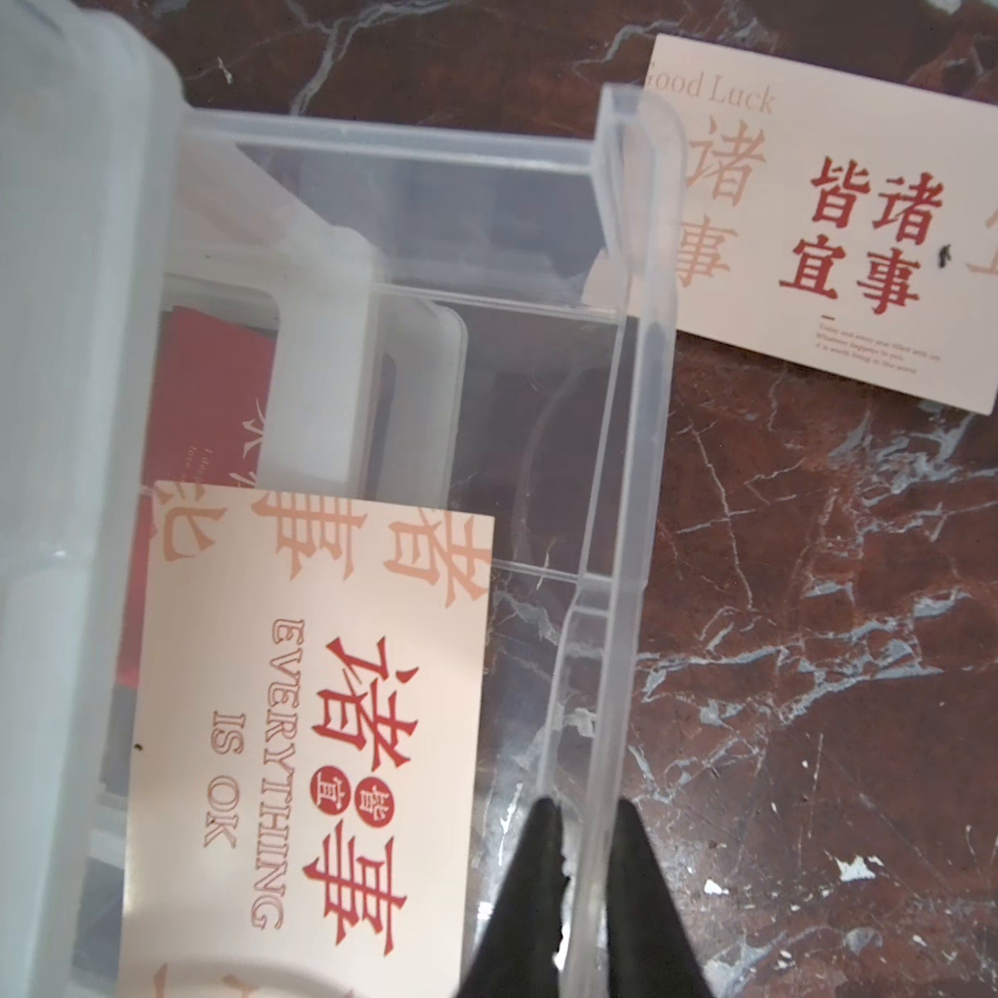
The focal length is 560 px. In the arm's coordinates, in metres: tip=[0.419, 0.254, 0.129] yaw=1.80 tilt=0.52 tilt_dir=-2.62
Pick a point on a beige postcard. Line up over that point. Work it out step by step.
Beige postcard: at (335, 736)
Spot straight below the gripper: (633, 657)
Gap right in the picture ~ -0.070 m
Gap up in the picture ~ -0.003 m
Picture right, in the arm's axes = (cos(yaw), sin(yaw)) = (cos(1.80), sin(1.80)) = (-0.227, 0.974)
Picture up, in the arm's axes = (-sin(yaw), cos(yaw)) = (-0.974, -0.227)
Move = gap right * picture right + gap up * picture up = -0.070 * (-0.227, 0.974) + (-0.003) * (-0.974, -0.227) = (0.019, -0.067) m
New position = tip + move = (0.419, 0.254) + (0.019, -0.067) = (0.438, 0.187) m
Length of the move = sqrt(0.019**2 + (-0.067)**2) = 0.070 m
Lined up already (within 0.02 m)? 0.070 >= 0.02, so no
